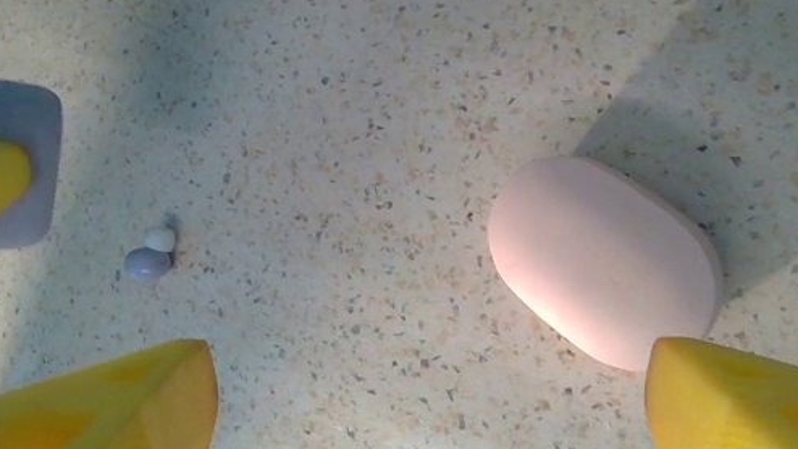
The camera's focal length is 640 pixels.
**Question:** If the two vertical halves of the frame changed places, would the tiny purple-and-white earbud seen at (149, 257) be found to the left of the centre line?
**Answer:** no

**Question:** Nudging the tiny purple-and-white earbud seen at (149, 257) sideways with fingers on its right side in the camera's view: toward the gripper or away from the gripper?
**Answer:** away from the gripper

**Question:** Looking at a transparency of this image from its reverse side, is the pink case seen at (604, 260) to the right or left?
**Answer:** left

